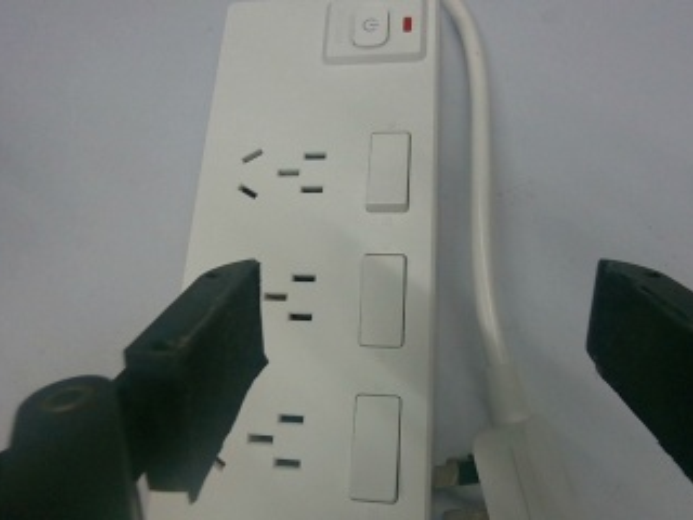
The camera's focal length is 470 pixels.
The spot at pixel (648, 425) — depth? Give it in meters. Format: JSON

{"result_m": 0.078}

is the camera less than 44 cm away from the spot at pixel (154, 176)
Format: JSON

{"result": true}

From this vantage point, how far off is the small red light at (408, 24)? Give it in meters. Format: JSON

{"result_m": 0.171}

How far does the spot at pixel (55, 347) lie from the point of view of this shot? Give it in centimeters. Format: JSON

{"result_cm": 19.8}

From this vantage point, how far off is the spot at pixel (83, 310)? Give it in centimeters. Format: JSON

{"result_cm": 20.0}

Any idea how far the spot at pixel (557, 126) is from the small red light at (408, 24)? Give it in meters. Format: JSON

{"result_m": 0.068}

